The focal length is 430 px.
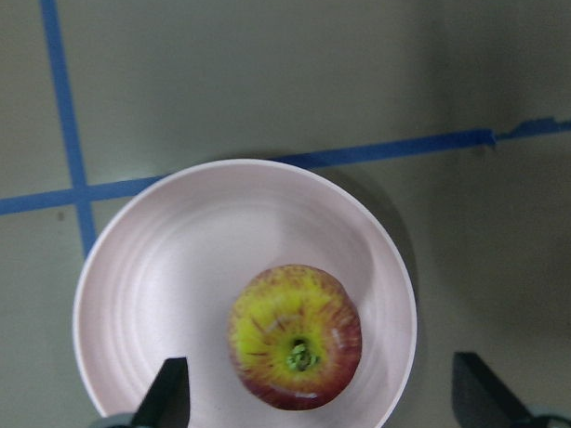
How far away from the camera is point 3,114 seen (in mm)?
267

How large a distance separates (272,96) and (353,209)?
0.283 feet

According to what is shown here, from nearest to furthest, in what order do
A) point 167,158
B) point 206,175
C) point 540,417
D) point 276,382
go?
point 540,417 → point 276,382 → point 206,175 → point 167,158

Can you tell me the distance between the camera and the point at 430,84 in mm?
261

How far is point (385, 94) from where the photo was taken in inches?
10.32

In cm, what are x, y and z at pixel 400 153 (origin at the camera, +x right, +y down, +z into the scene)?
(7.1, -3.7, 26.6)

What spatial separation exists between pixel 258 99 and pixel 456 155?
0.127 m

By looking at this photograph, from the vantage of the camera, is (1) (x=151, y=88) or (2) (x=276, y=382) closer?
(2) (x=276, y=382)

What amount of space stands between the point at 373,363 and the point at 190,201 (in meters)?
0.150

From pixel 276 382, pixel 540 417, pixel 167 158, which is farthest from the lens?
pixel 167 158

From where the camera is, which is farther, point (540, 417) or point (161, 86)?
point (161, 86)

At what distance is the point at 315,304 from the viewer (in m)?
0.205

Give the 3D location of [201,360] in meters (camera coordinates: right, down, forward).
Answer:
(-0.054, 0.094, 0.277)

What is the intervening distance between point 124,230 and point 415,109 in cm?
18.9

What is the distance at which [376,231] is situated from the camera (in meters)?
0.246

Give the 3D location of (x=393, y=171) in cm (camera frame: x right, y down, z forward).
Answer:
(6.7, -2.7, 26.7)

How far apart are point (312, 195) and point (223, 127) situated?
0.230 ft

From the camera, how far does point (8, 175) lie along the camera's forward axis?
0.889 feet

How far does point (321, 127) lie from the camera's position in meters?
0.265

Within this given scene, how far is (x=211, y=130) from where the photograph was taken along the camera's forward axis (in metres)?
0.266

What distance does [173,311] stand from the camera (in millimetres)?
273

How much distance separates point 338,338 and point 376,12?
0.623ft

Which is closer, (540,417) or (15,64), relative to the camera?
(540,417)
